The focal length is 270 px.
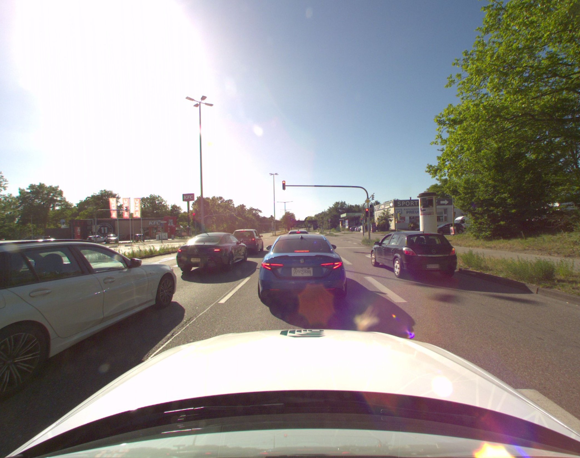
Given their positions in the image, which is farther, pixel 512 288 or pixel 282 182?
pixel 282 182

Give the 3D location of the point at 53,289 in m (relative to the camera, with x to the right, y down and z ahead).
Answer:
(-2.62, 0.66, 3.07)

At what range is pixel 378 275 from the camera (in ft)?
27.9

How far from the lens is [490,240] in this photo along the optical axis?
1474cm

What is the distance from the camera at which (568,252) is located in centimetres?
958

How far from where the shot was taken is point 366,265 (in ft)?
35.8

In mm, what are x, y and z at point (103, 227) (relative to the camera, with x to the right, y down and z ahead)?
(-46458, -343, 68499)

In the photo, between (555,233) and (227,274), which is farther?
(555,233)

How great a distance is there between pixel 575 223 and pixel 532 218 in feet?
16.8

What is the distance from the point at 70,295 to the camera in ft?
10.7

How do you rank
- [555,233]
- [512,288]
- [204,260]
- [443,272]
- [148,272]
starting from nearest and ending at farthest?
[148,272] < [512,288] < [443,272] < [204,260] < [555,233]

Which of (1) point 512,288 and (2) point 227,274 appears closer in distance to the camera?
(1) point 512,288

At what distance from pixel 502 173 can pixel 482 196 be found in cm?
146

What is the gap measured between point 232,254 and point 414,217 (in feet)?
172

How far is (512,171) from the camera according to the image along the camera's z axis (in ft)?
45.7

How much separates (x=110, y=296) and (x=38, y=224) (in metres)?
98.6

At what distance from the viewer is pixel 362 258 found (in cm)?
1381

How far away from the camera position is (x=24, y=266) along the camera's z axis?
12.8 feet

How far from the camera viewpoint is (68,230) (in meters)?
64.3

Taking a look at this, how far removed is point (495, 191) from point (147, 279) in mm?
16445

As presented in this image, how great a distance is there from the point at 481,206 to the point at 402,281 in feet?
36.7

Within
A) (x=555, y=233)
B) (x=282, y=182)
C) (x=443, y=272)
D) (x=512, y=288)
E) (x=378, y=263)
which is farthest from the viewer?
(x=282, y=182)

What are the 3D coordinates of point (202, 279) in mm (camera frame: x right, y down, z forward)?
(-2778, 1572, 8631)
